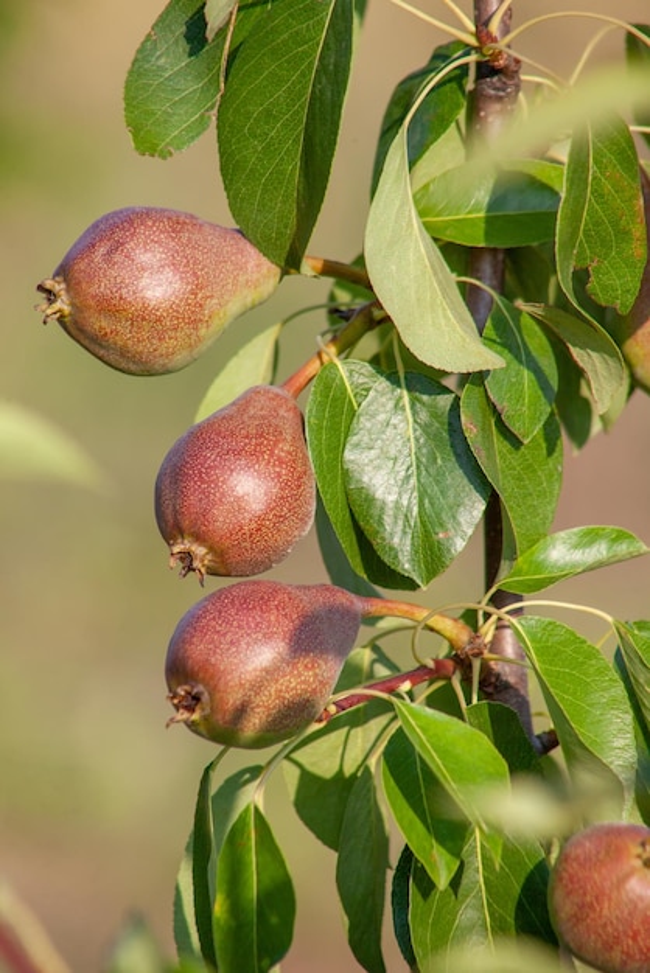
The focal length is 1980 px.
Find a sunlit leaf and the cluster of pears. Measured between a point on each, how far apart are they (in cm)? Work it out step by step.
Sunlit leaf: pixel (412, 474), depth ≈ 60.7 cm
Cluster of pears: pixel (215, 473), depth ≈ 58.2 cm
Offset across the image ≈ 5.9 cm
Depth offset = 60.7 - 58.2 = 2.5 cm
Straight-line distance = √(offset across the image² + depth offset²) = √(5.9² + 2.5²) = 6.4 cm
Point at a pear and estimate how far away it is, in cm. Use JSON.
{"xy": [156, 288], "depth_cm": 59.9}
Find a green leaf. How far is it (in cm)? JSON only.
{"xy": [417, 275], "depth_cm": 59.4}
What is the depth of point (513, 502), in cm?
61.0
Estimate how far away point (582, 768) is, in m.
0.573
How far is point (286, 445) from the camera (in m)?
0.599
